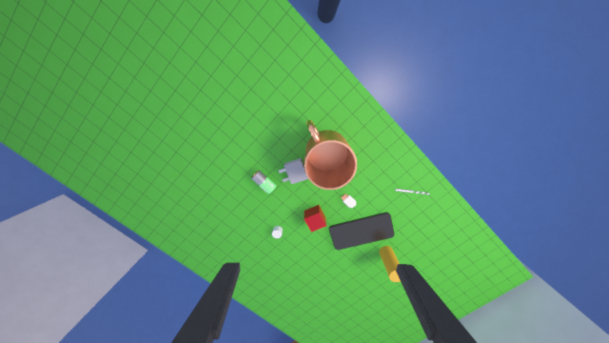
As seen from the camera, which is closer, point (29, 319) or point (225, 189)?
point (225, 189)

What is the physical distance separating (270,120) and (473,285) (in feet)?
2.172

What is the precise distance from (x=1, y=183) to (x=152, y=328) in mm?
1529

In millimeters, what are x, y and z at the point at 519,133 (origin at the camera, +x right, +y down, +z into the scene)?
(1255, -220, 1358)

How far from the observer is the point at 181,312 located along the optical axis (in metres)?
1.934

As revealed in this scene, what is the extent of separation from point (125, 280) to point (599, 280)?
360.4 cm

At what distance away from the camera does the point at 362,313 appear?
652 millimetres

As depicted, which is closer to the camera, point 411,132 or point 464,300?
point 464,300

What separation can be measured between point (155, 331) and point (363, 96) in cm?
261.0

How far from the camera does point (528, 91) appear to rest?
4.190 ft

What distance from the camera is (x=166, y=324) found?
6.529ft

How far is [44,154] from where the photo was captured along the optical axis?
0.504 meters

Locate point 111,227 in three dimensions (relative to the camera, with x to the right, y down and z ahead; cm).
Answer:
(-135.9, 39.3, 163.8)

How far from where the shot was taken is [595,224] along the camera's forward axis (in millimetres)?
1559

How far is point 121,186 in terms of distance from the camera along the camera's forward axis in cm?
52.7

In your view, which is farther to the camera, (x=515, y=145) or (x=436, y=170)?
(x=515, y=145)

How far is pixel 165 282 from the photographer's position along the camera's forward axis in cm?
182.3
